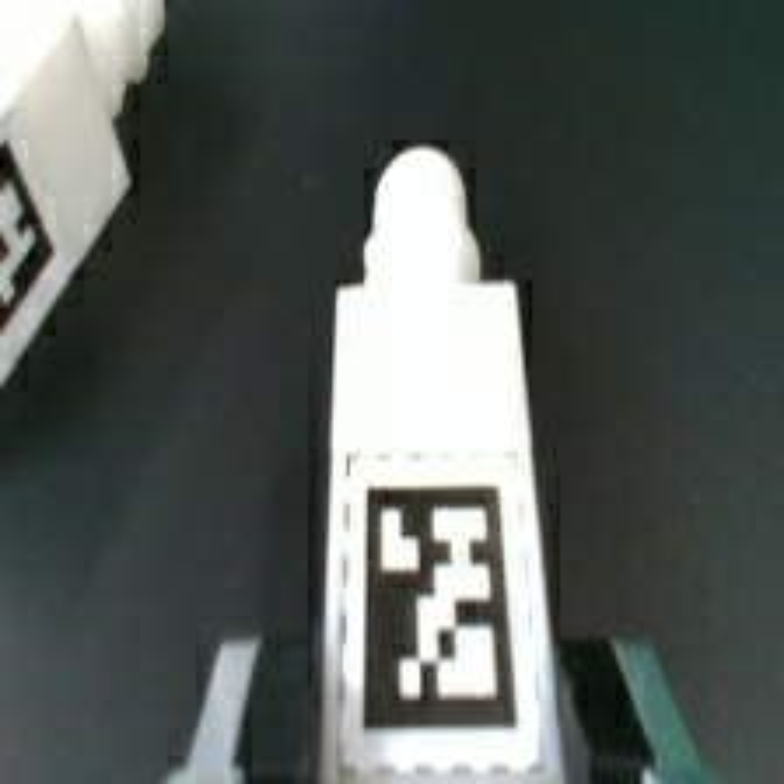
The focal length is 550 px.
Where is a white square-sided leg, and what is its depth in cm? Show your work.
Location: (439, 386)
Edge pixels: (330, 465), (530, 465)
Size in the image = 530 - 330 = 200 px
Physical size ≈ 2.7 cm
Distance from the camera = focal length · physical size / size in the image = 550 · 2.7 / 200 = 7.4 cm
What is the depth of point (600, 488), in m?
0.116
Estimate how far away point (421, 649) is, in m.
0.067
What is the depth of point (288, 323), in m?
0.131
